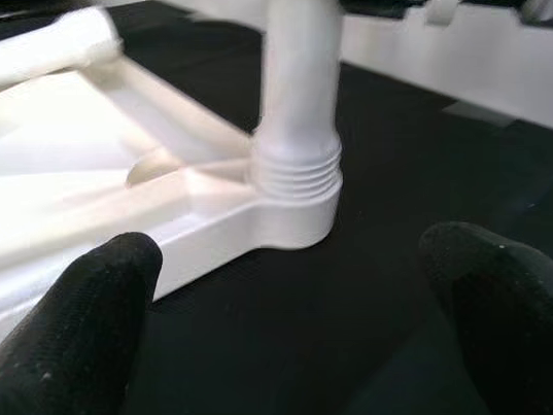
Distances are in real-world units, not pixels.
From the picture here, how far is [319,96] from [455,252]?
0.493 feet

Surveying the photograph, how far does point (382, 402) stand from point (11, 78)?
1.221 ft

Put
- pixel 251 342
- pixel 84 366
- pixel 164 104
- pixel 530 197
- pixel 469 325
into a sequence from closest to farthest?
pixel 84 366
pixel 469 325
pixel 251 342
pixel 530 197
pixel 164 104

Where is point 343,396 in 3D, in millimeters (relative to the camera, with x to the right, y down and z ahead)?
(30, 85, 196)

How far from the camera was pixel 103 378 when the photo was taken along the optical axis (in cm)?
6.6

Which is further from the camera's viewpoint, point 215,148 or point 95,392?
point 215,148

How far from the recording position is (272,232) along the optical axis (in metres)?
0.260

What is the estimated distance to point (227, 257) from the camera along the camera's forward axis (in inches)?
10.04

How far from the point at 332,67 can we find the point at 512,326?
0.173 m

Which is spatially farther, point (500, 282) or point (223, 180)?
point (223, 180)

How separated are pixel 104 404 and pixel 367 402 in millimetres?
155

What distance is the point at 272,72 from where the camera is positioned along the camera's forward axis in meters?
0.222

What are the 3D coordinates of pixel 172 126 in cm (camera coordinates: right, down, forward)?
(-9.6, -7.6, 39.0)

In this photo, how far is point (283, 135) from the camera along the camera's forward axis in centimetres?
23.2

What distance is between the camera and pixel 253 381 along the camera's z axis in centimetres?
20.0

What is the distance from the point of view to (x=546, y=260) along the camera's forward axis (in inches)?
2.96

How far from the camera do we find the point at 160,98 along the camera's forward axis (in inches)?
16.17

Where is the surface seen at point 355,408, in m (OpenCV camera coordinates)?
(0.035, 0.089, 0.192)

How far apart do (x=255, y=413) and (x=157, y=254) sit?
0.121 m

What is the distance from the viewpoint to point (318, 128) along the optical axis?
0.232 meters

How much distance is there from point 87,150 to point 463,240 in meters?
0.319

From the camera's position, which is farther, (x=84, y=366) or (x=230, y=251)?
(x=230, y=251)

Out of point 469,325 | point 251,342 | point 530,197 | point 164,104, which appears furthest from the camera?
point 164,104
